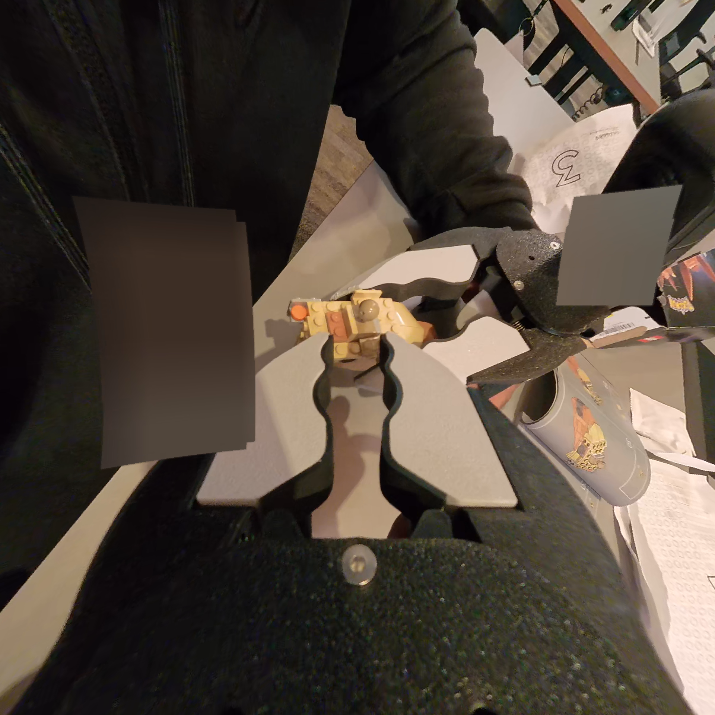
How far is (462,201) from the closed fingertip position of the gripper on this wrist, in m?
0.20

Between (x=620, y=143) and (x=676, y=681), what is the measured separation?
20.09 inches

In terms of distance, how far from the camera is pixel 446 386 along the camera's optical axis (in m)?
0.10

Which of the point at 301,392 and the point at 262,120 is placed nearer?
the point at 301,392

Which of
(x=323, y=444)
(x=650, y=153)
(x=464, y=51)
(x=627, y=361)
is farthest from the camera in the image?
(x=627, y=361)

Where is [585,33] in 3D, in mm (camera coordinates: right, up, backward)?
(899, 1274, -1180)

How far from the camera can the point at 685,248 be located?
13.2 cm

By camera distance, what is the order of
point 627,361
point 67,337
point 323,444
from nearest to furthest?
point 323,444 < point 67,337 < point 627,361

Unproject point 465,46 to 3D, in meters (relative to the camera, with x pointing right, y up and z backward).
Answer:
(0.094, 0.270, -0.260)

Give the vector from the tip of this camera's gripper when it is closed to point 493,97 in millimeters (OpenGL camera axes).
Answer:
(212, 398, -325)

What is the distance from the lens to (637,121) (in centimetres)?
145.3

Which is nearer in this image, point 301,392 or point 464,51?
point 301,392

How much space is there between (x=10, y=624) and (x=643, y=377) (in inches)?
24.93

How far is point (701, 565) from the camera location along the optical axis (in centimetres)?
29.6

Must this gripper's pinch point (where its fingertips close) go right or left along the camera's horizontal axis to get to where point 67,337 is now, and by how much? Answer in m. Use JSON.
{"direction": "left", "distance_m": 0.143}

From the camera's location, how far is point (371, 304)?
140 millimetres

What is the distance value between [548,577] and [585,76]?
370.5 cm

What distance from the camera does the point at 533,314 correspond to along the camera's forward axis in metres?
0.16

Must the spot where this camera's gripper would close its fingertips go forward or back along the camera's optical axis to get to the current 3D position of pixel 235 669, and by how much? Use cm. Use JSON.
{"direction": "back", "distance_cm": 10.5}

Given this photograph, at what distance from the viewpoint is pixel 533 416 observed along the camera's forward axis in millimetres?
309

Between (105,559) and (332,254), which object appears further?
(332,254)

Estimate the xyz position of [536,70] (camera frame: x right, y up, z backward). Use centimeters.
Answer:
(118.2, 189.9, -198.6)

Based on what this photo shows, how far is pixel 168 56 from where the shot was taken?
0.12 metres

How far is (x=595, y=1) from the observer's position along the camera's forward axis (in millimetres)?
1281

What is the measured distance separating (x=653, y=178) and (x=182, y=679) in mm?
196

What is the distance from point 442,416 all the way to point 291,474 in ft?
0.14

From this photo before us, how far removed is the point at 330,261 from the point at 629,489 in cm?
34.7
